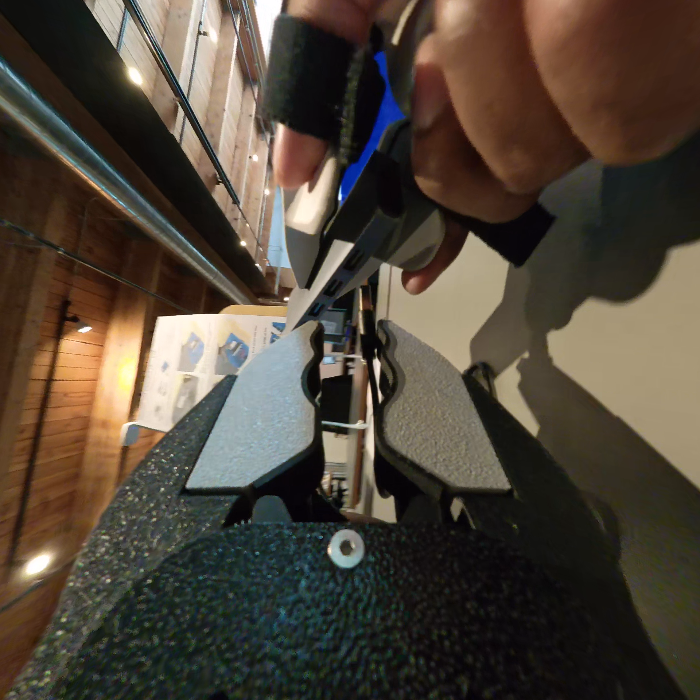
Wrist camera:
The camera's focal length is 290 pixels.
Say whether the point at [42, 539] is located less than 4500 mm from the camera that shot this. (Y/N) Y.
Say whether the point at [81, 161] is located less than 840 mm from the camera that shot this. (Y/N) N.
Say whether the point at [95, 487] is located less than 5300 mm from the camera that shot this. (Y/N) Y.
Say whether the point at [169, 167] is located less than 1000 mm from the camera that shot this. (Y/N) N.
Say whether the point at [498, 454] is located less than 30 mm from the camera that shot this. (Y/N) N.
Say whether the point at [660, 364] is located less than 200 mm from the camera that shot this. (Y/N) Y.
